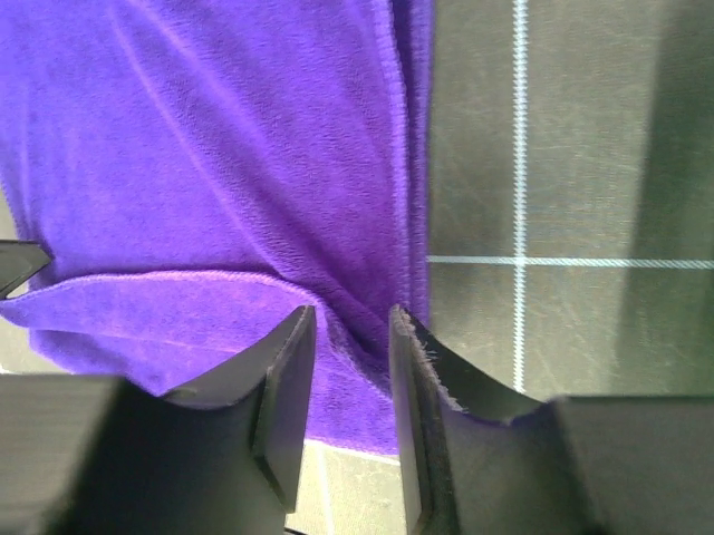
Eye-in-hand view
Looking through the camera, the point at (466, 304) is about 18.0 centimetres away.
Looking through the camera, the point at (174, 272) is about 22.4 centimetres away.
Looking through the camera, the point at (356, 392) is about 20.5 centimetres away.
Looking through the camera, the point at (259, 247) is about 19.4 centimetres away.
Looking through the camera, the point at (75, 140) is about 23.8 centimetres away.
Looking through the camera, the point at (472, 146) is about 16.1 centimetres away.
